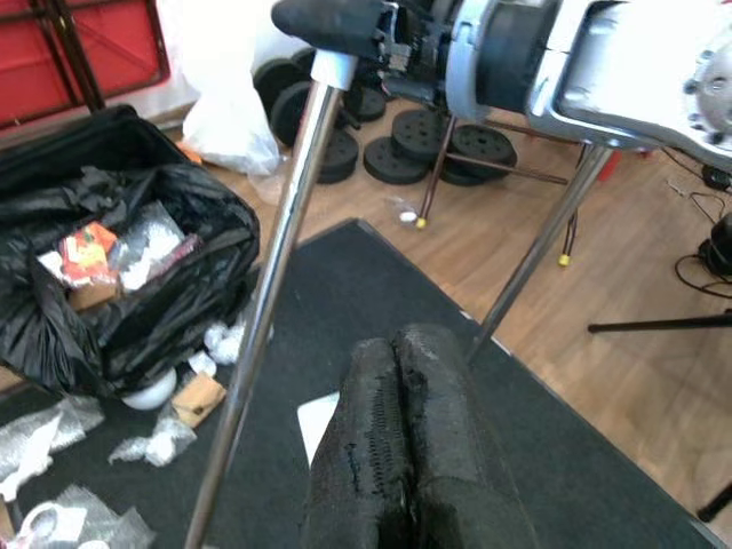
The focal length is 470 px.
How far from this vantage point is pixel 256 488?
804 millimetres

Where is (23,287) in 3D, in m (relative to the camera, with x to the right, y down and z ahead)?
(-0.591, 0.021, 0.774)

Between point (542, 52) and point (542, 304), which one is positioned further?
point (542, 304)

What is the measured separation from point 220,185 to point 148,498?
23.38 inches

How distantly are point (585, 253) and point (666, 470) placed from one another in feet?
2.02

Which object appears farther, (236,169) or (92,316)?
(236,169)

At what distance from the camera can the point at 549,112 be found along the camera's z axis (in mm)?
207

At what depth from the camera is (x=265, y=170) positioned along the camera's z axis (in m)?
1.31

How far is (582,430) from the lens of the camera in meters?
0.99

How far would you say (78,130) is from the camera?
907mm

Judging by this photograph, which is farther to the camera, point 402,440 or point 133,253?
point 133,253

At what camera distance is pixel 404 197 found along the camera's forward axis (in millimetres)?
1355

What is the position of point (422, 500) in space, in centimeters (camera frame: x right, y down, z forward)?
(0.7, 3.1, 6.3)

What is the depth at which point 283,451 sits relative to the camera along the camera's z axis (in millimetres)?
851

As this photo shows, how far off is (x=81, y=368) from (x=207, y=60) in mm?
886

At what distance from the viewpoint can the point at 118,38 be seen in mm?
1101

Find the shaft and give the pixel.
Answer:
(269,286)

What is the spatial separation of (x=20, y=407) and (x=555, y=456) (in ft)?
3.39
